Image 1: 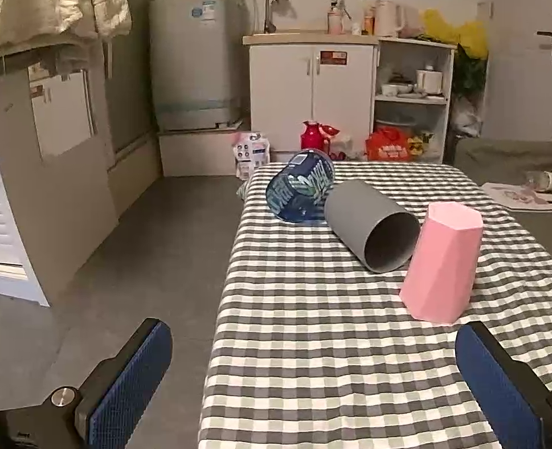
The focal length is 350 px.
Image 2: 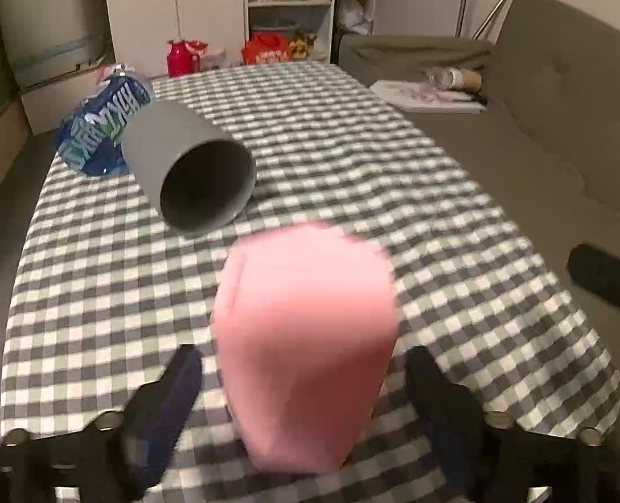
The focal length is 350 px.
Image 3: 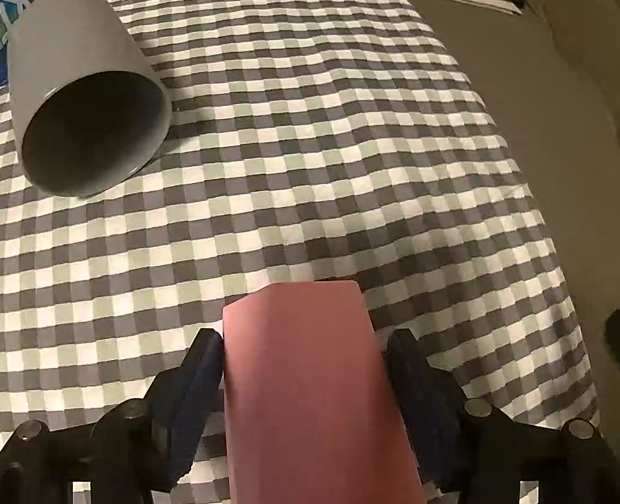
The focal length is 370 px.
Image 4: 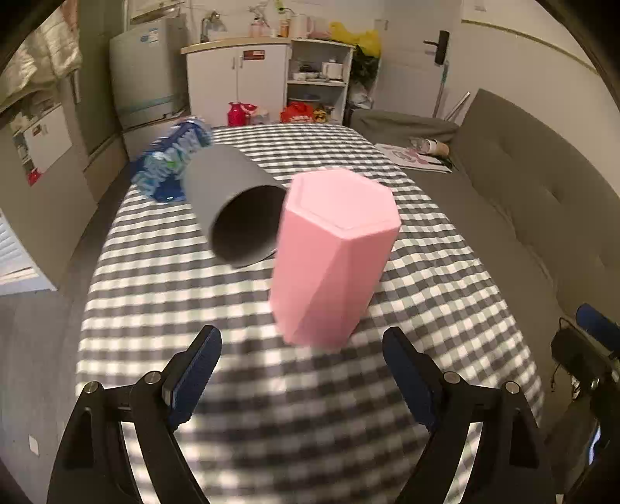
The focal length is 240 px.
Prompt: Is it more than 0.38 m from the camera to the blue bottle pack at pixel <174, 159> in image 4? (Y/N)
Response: N

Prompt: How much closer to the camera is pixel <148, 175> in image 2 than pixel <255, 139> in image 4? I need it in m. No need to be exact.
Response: 0.15 m

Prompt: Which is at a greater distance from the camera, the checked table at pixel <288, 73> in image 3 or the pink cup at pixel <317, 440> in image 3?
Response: The checked table

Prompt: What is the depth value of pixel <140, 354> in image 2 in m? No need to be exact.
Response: About 0.17 m

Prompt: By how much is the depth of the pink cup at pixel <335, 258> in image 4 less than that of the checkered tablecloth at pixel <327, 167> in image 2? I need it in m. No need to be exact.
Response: 0.21 m

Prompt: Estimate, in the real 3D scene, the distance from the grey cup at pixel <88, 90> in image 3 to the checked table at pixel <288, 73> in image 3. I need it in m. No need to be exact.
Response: About 0.12 m

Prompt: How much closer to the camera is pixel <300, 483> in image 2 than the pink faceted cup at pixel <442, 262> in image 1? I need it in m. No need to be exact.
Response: 0.13 m

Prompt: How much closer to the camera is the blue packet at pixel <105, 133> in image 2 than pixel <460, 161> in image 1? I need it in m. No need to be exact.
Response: 0.83 m

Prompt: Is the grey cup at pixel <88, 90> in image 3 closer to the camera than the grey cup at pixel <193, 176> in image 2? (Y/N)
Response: Y

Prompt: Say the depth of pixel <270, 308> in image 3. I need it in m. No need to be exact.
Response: About 0.11 m

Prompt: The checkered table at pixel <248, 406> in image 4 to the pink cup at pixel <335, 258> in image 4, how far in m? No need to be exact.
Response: About 0.10 m

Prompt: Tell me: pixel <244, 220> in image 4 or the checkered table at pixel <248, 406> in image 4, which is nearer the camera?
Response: The checkered table at pixel <248, 406> in image 4

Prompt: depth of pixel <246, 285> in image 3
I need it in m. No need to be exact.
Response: About 0.16 m

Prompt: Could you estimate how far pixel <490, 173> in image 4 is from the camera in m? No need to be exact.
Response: About 0.69 m

